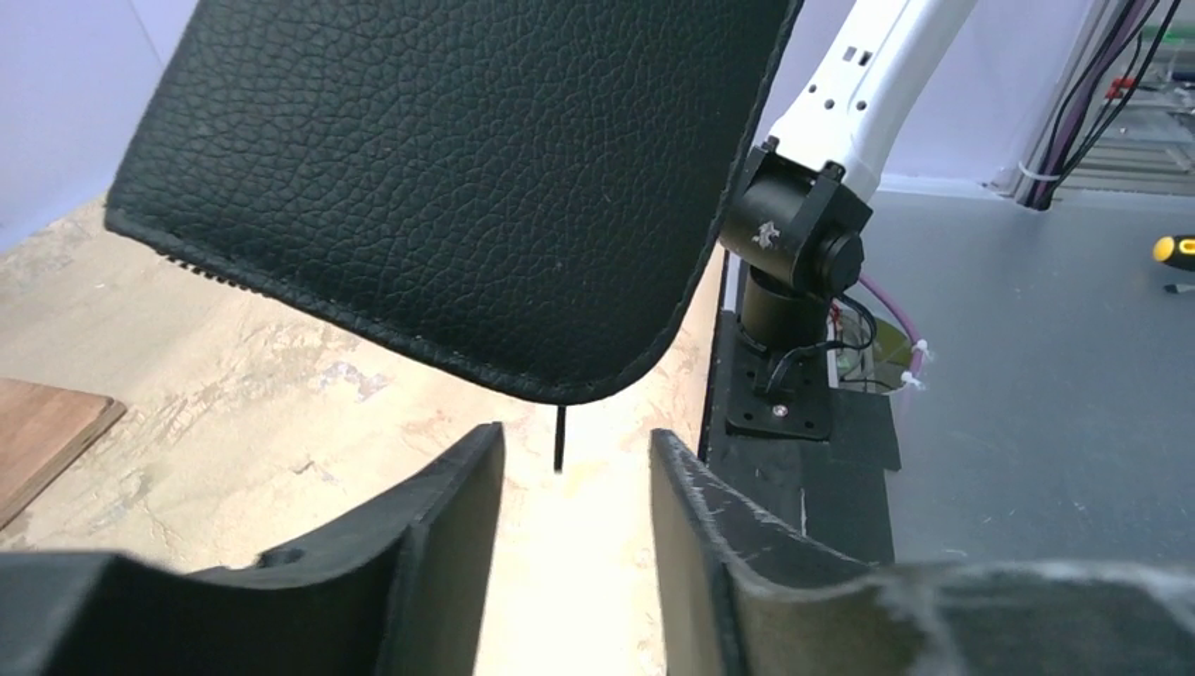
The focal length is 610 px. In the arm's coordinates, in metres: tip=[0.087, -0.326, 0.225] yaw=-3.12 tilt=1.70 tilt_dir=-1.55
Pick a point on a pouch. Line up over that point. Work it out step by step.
Pouch: pixel (453, 183)
Spot straight below the gripper: (574, 442)
Offset right in the image ≈ -0.011 m
Offset up in the image ≈ -0.015 m, after correcting for the viewing angle (in raw pixels, the point is above the landing spot)
Image right, in the arm's axes = (cos(yaw), sin(yaw)) = (cos(-3.12), sin(-3.12)) = (-1.000, -0.022)
Image up, in the arm's axes = (-sin(yaw), cos(yaw)) = (0.022, -1.000)
Move = offset right * image right + offset up * image up = -0.011 * (-1.000, -0.022) + (-0.015) * (0.022, -1.000) = (0.011, 0.015) m
New position = tip + move = (0.087, -0.326) + (0.011, 0.015) = (0.098, -0.311) m
Length of the move = sqrt(0.011^2 + 0.015^2) = 0.019 m
Lined up to begin with (within 0.02 m)? 0.019 < 0.02, so yes
